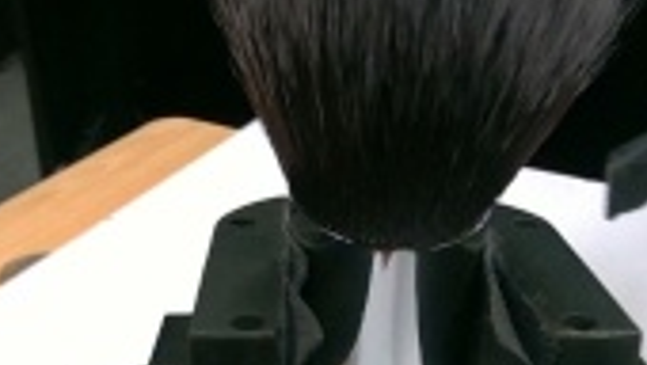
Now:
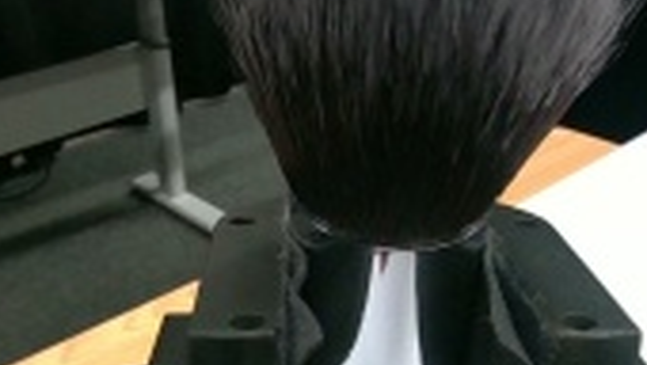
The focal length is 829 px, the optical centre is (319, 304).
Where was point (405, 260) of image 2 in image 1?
moved
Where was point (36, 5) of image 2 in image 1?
out of view
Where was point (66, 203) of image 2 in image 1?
out of view
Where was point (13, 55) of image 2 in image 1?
out of view
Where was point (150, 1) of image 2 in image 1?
out of view
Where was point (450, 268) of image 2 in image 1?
on the gripper
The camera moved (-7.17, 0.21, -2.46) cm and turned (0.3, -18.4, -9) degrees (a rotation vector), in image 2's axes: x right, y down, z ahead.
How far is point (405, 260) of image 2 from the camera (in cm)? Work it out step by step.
In image 1: it moved, so can't triangulate
Depth by eye ≈ 9.5 cm
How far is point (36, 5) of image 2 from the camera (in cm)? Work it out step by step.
In image 1: out of view, so can't triangulate
Depth by eye ≈ 182.0 cm
